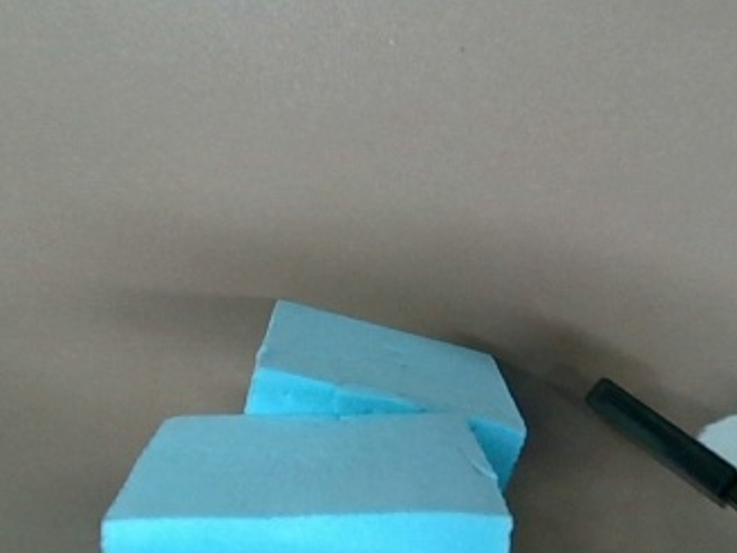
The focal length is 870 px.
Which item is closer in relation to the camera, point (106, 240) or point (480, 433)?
point (480, 433)

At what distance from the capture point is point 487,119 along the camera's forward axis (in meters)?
0.226

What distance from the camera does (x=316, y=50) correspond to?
222 mm

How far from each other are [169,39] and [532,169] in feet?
0.325

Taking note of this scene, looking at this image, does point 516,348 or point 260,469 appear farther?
point 516,348

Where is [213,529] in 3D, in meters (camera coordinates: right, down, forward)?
(-0.023, 0.037, 0.126)

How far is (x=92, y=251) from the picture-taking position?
0.766ft

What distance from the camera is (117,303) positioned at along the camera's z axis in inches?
9.33

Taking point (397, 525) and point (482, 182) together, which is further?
point (482, 182)

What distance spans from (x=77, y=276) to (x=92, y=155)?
3.3 centimetres

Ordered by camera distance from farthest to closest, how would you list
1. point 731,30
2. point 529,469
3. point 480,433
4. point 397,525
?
point 529,469 → point 731,30 → point 480,433 → point 397,525

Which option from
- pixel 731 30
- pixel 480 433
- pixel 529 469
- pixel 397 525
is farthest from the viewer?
pixel 529 469

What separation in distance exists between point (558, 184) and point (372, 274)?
5.5 cm

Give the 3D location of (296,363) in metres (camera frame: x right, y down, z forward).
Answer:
(-0.015, 0.018, 0.183)

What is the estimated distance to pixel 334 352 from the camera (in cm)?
19.9

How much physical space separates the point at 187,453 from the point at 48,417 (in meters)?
0.108

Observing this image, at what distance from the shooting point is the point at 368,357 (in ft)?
0.671

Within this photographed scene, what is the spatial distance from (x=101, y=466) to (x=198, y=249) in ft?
0.232

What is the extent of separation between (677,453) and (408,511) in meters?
0.089

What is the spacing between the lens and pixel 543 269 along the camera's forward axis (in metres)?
0.235

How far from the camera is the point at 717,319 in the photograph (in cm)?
23.9

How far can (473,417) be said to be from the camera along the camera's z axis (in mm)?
183

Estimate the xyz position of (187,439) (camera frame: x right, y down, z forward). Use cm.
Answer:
(-3.4, 3.1, 16.1)
